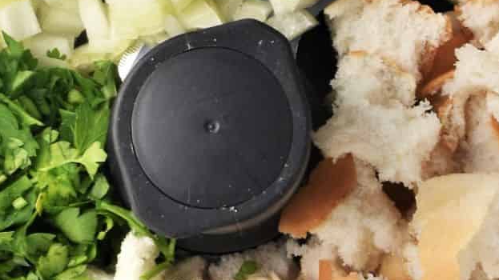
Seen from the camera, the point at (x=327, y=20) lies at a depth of 34.3 cm.
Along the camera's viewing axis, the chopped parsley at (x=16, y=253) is 32.4 cm out.
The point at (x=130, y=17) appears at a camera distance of 33.6 cm.
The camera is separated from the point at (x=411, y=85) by 33.0 cm.
